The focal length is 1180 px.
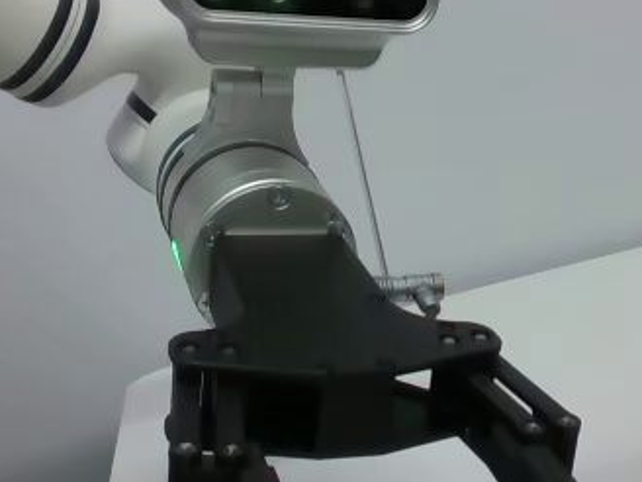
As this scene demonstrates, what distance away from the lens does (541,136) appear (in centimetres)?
83.5

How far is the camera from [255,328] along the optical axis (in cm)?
36.2

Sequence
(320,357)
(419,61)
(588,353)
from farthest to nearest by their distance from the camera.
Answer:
(419,61) → (588,353) → (320,357)

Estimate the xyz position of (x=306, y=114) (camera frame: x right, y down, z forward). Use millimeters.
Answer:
(-10, -87, 812)

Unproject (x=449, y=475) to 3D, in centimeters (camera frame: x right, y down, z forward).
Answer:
(6.2, 11.2, 57.0)

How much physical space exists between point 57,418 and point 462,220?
315mm

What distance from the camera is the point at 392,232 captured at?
0.835 m

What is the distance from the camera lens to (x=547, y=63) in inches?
32.50

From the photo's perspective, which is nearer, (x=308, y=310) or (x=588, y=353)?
(x=308, y=310)

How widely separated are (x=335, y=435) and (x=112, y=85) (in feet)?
1.660

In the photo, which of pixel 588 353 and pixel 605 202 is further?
pixel 605 202

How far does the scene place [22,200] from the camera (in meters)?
0.810

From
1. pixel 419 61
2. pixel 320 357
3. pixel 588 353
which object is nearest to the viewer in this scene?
pixel 320 357

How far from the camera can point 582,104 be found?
32.86 inches

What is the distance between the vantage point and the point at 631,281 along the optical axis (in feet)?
2.627

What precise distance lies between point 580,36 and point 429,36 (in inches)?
4.28

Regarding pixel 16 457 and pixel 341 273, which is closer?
pixel 341 273

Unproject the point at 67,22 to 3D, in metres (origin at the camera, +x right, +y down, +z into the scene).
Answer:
(-0.104, -0.090, 0.494)

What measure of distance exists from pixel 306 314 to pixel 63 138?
18.68 inches

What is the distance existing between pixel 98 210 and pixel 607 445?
40.3cm

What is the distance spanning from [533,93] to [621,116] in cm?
6.9

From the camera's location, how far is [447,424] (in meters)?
0.377

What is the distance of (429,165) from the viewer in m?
0.829
